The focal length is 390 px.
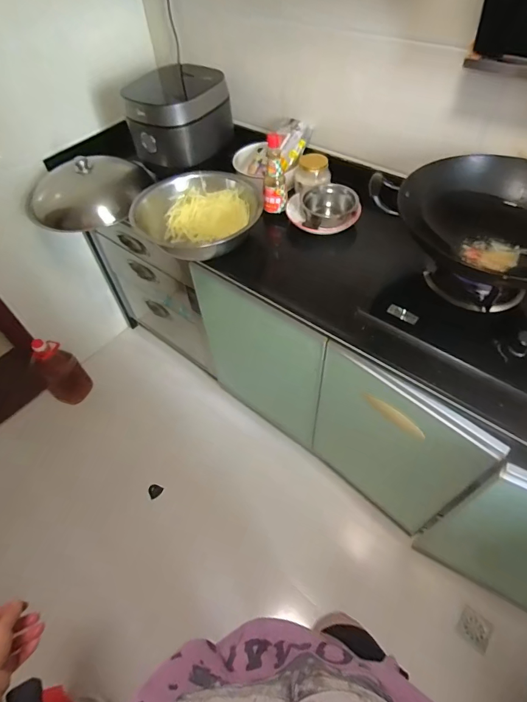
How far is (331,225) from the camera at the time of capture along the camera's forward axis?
1.075 meters

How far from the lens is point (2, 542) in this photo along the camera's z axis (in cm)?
142.3

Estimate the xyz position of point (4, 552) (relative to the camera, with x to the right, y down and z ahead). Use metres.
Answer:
(-0.937, 0.728, 1.407)

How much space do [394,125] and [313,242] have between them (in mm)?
462

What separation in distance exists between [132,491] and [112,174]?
1129 millimetres

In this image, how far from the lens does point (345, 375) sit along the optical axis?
4.167ft

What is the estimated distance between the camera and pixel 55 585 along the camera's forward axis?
1.159m

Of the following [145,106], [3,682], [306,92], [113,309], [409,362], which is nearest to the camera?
[3,682]

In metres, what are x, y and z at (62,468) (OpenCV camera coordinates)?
(-0.829, 0.483, 1.604)

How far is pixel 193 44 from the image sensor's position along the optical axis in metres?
1.299

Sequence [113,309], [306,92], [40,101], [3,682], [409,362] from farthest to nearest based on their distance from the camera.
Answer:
1. [113,309]
2. [40,101]
3. [306,92]
4. [409,362]
5. [3,682]

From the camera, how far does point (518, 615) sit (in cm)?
117.7

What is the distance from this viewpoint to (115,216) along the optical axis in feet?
4.102

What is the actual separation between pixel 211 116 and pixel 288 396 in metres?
0.897

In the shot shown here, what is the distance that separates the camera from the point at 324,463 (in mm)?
1368

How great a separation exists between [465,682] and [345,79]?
6.028 feet

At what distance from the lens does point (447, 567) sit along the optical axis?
4.191ft

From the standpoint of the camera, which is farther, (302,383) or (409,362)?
(302,383)

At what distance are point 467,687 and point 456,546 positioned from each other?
0.368 meters

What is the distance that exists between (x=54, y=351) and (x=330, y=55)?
1406 millimetres

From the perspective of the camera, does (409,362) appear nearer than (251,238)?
Yes

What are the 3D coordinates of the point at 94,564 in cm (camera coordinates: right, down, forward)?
(-52.9, 66.8, 121.8)

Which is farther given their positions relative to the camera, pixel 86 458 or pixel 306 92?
pixel 86 458
